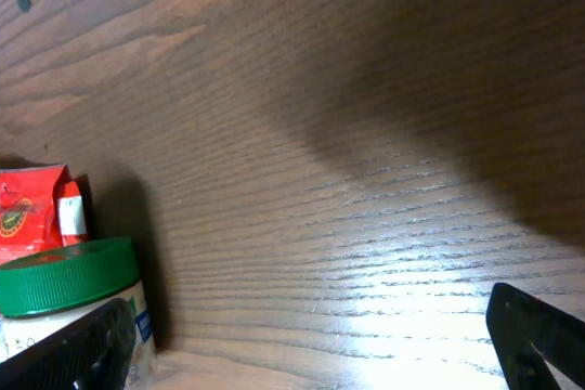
If the image is covered over from the top downward, is the jar seen at 57,283 hidden before the red packet seen at 24,221? no
During a right-to-left gripper sweep in the camera's view, is the jar seen at 57,283 reached before or after the gripper's present spot? after
Which sideways direction, right or left, would bring the gripper nearer to the jar seen at 57,283 as the camera sees it? left
